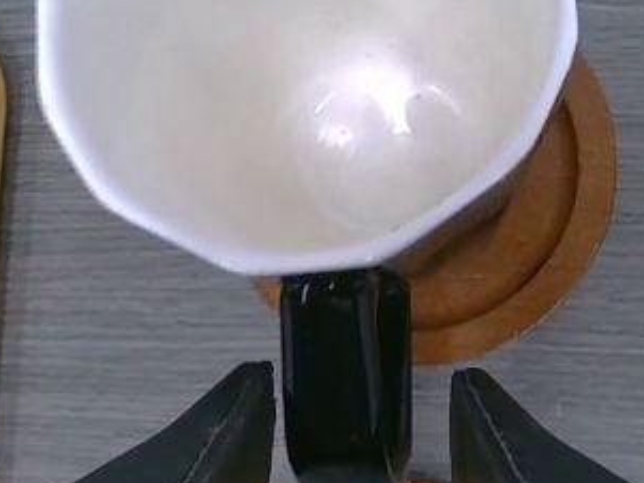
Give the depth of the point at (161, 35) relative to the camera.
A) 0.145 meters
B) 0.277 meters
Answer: A
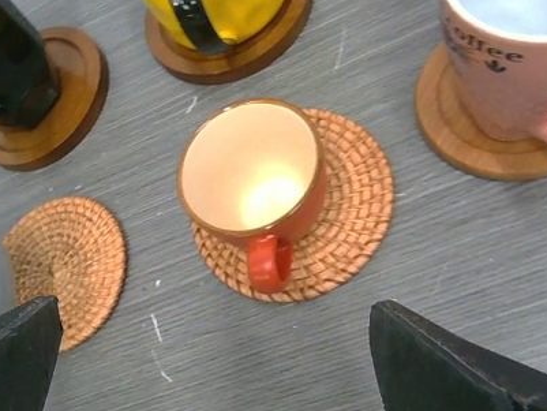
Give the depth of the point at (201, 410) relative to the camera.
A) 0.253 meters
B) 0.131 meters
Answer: A
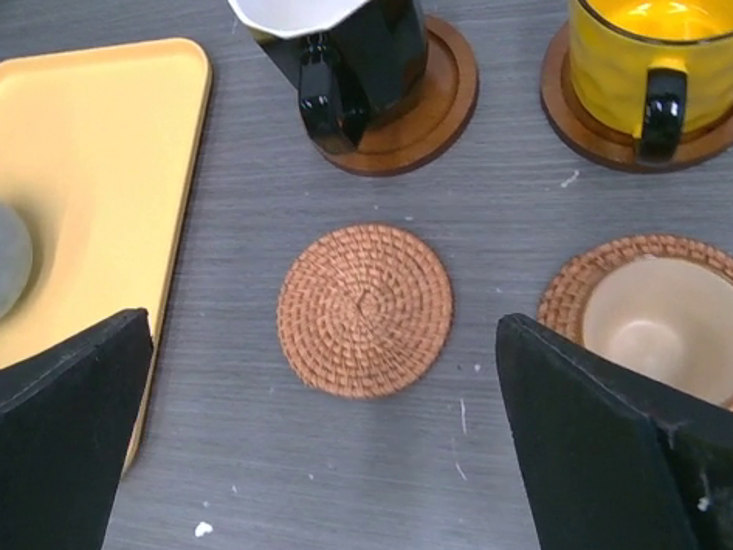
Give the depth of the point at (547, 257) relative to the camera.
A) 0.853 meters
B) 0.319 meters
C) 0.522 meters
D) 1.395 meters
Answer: B
